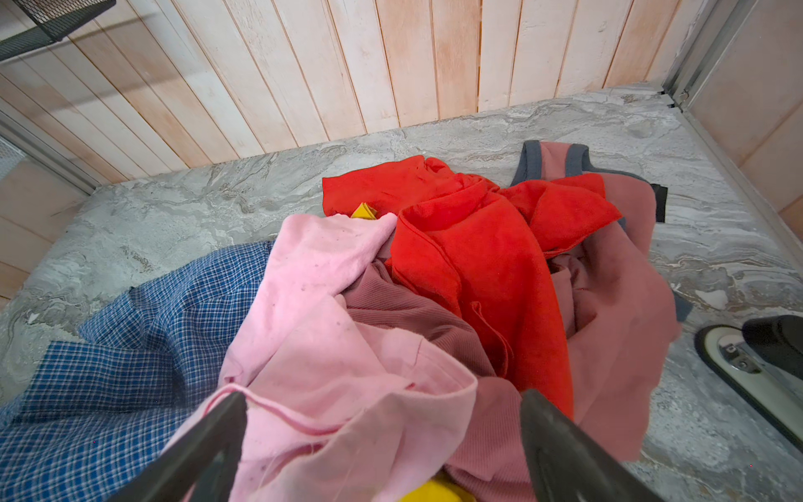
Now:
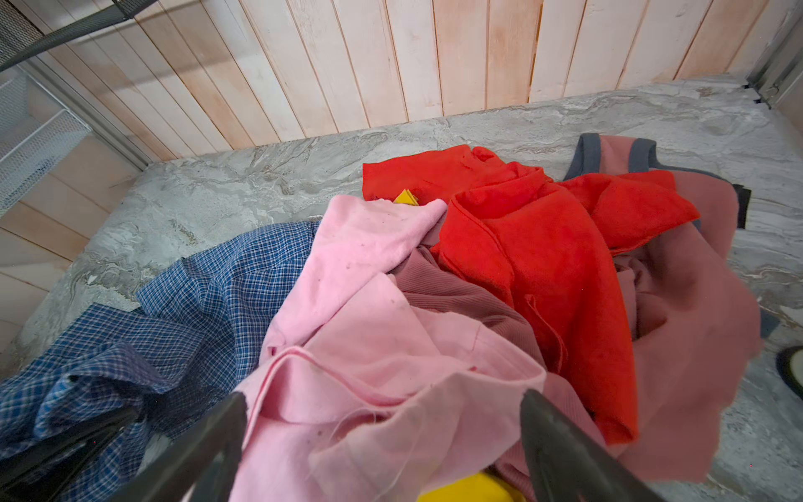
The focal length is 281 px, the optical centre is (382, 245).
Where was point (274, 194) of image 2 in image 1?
[234, 213]
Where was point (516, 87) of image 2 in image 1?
[465, 98]
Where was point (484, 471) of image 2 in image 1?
[436, 480]
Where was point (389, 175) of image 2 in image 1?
[348, 188]
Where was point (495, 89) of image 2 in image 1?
[446, 100]
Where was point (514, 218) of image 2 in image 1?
[459, 229]
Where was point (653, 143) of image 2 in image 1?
[585, 148]
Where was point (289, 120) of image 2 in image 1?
[246, 136]
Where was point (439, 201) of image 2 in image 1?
[391, 215]
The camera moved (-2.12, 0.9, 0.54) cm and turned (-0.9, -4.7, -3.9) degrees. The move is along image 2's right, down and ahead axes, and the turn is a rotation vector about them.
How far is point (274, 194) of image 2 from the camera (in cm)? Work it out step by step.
Same point in image 1: (234, 213)
Lens distortion: small
Corrected for the turn = (234, 213) rotated by (0.9, 4.7, 3.9) degrees = (265, 201)
Shift in x = 265 - 274 = -9 px, too small to triangulate
Depth: about 49.4 cm
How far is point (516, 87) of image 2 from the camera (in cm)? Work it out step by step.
Same point in image 1: (465, 98)
Lens distortion: small, but non-square pixels can throw off triangulation
Depth: about 44.4 cm
